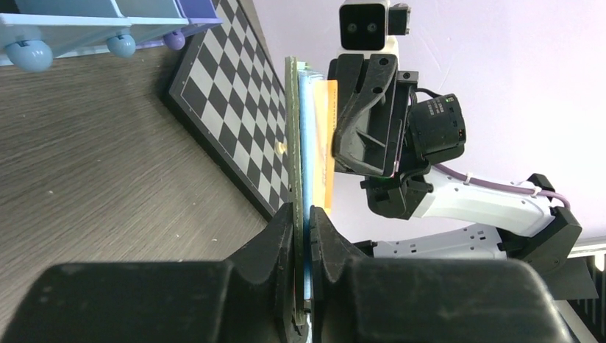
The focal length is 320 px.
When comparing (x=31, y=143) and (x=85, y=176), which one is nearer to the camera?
(x=31, y=143)

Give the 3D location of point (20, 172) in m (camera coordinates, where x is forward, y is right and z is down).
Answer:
(0.191, -0.170, 0.001)

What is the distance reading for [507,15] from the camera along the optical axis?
0.638 meters

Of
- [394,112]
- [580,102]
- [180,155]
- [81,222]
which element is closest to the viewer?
[81,222]

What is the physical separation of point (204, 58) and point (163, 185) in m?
0.172

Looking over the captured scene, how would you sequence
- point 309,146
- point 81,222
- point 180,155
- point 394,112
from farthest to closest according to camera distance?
point 180,155 → point 394,112 → point 81,222 → point 309,146

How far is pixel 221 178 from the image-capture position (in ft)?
1.330

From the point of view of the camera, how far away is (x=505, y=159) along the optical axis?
754 mm

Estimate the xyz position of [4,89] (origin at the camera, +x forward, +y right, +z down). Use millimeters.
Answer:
(192, -180, -50)

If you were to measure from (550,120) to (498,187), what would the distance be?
446mm

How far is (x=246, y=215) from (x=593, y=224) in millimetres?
875

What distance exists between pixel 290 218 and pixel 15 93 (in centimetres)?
20.1

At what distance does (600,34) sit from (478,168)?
1.145ft

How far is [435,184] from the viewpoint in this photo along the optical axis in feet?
1.274

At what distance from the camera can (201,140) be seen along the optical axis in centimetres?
36.3

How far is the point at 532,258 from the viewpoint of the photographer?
1.420 feet

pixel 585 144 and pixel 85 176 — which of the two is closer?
pixel 85 176

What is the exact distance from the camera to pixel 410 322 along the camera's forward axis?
0.098ft

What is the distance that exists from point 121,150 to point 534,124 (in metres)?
0.819

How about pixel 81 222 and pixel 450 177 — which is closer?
pixel 81 222

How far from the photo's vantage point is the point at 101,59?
26.5 cm

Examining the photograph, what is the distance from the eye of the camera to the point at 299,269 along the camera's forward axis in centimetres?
11.1

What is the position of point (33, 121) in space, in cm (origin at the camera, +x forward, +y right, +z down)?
(20.3, -17.3, -3.2)
